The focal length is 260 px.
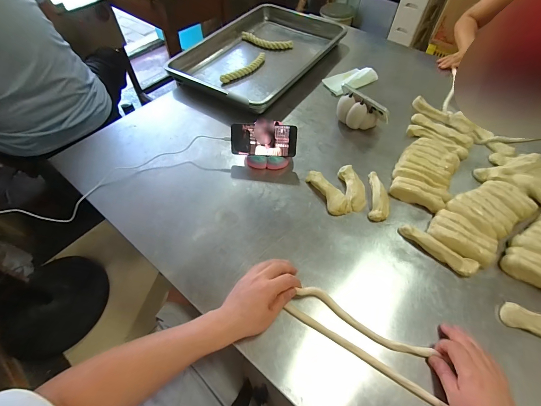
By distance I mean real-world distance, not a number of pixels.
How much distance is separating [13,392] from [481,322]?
688 mm

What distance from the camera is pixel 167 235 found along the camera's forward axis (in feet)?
1.886

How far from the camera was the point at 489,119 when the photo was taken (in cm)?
119.3

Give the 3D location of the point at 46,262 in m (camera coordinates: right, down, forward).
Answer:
(-1.110, 0.294, 1.297)

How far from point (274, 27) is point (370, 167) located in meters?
0.825

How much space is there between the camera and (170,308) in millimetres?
551

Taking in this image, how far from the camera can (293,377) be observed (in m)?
0.421

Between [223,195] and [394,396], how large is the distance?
1.613 feet

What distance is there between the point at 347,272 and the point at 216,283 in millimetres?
262

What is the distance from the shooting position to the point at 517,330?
1.484 feet

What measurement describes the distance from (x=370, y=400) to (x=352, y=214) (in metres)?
0.336

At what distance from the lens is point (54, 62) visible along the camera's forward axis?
2.566ft

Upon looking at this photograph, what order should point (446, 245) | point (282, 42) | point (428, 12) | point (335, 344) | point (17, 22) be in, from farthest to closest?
point (428, 12) > point (282, 42) > point (17, 22) > point (446, 245) > point (335, 344)

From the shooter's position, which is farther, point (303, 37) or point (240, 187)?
point (303, 37)

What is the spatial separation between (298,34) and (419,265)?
1014mm

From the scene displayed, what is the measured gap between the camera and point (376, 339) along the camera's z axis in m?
0.448

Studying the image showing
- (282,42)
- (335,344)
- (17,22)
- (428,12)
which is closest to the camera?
(335,344)

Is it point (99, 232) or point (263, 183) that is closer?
point (263, 183)

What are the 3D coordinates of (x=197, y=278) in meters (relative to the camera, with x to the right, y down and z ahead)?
(-0.143, 0.149, 0.516)

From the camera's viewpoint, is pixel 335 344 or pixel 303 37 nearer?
pixel 335 344

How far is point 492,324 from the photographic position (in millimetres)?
465

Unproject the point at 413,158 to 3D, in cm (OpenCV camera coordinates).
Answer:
(35.6, -11.2, 65.3)

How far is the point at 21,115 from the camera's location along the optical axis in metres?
0.813
